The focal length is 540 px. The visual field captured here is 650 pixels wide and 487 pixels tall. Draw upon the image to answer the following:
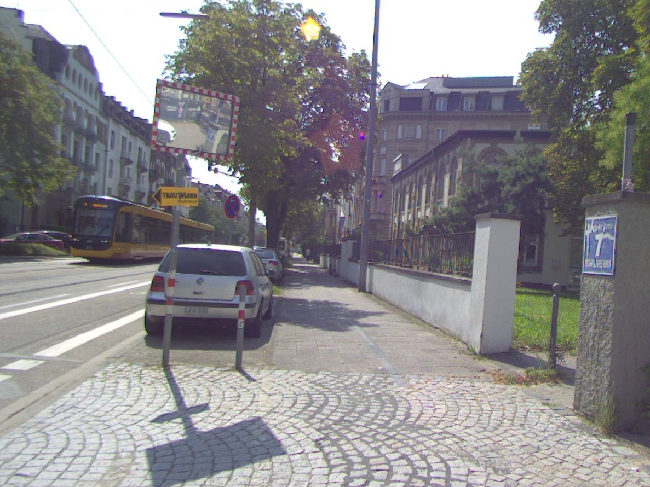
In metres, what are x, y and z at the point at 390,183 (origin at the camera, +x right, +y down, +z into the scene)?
(5.94, -5.22, 48.12)

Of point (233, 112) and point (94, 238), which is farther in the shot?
point (94, 238)

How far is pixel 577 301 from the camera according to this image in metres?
4.71

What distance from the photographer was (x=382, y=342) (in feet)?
25.2

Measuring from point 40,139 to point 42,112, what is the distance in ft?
4.85

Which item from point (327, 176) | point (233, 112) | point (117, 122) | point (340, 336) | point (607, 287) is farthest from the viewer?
point (117, 122)

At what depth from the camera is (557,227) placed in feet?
80.1

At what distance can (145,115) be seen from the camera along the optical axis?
5692mm

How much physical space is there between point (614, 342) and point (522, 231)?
20.5 metres

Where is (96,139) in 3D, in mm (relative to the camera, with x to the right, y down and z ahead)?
(-26865, -11909, 69067)

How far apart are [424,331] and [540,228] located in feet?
53.9

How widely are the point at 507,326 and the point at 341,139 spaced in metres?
23.9

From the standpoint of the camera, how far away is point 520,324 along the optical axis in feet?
29.2

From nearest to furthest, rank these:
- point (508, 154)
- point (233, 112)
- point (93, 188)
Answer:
1. point (233, 112)
2. point (508, 154)
3. point (93, 188)

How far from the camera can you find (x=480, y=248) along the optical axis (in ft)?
24.2

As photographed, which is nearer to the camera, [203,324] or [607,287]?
[607,287]

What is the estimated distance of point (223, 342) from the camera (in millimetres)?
7809

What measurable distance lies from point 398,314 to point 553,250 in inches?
634

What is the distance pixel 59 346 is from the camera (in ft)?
23.8

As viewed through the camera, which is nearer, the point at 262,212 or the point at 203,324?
the point at 203,324

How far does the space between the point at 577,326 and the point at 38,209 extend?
5833 cm

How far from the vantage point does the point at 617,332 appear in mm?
4234

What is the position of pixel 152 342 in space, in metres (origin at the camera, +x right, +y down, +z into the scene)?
(-2.29, 1.29, 7.65)
